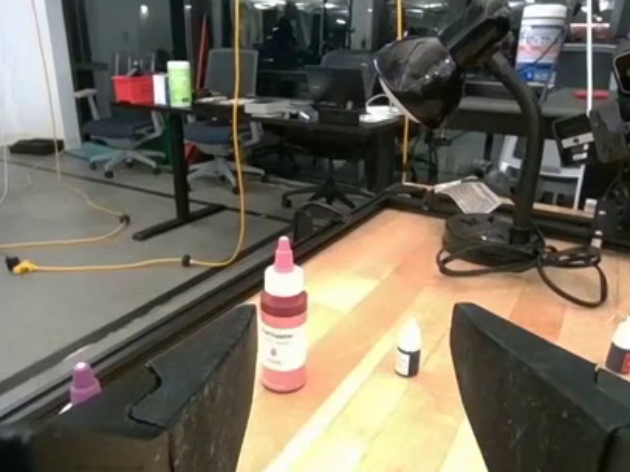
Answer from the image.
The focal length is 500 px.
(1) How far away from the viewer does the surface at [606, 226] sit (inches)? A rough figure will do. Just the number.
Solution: 27
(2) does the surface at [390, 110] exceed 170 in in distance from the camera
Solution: No
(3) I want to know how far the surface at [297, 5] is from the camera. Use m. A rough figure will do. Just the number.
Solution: 3.89
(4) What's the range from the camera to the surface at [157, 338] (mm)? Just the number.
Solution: 423
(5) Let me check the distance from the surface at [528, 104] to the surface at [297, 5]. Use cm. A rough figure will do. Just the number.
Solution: 371
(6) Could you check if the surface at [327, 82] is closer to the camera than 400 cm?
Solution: Yes
